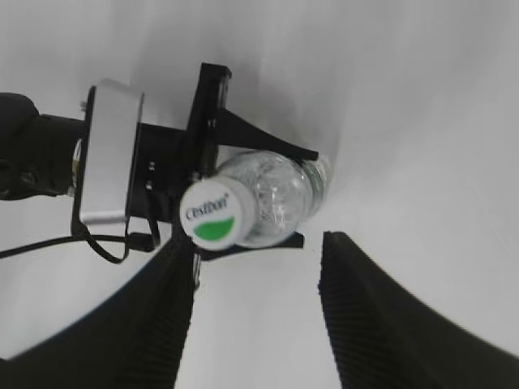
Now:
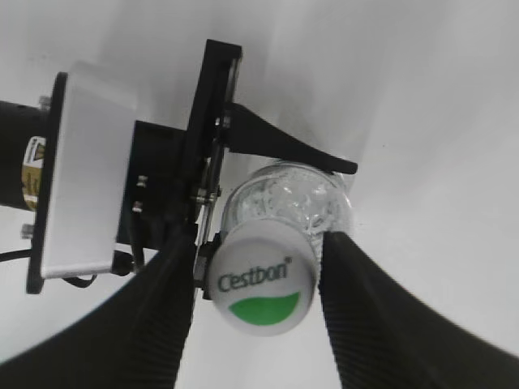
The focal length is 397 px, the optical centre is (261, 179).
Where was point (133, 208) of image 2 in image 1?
[146, 186]
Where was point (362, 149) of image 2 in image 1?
[337, 145]
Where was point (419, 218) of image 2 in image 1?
[391, 201]
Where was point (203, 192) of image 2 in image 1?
[197, 174]
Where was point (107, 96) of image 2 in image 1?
[120, 100]
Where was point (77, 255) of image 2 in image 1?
[102, 205]
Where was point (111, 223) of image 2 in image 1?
[124, 184]
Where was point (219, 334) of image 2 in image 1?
[232, 310]
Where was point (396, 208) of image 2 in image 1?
[372, 194]
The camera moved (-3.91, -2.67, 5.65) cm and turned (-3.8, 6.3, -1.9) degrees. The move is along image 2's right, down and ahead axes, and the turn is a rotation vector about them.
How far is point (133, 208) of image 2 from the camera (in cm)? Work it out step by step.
Match in image 1: (146, 186)
Lens distortion: small
Without the rotation = (146, 186) rotated by (3.8, -6.3, 1.9) degrees = (97, 155)
Shift in y = 155 − 208 = -53 px
Pixels from centre = 155 − 179 = -24 px
Depth = (focal length × move down − pixels from centre × move ahead) / shift = (397 × (-2.67) − (-24) × 5.65) / (-53) = (-1059.99 − (-135.6)) / (-53) = -924.39 / (-53) = 17.4 cm
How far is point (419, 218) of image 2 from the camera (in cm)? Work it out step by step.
Match in image 1: (391, 201)
Lens distortion: small
Without the rotation = (391, 201) rotated by (3.8, -6.3, 1.9) degrees = (344, 178)
Shift in x = 344 − 419 = -75 px
Pixels from centre = 344 − 261 = 83 px
Depth = (focal length × move right − pixels from centre × move ahead) / shift = (397 × (-3.91) − 83 × 5.65) / (-75) = (-1552.27 − 468.95) / (-75) = -2021.22 / (-75) = 26.9 cm
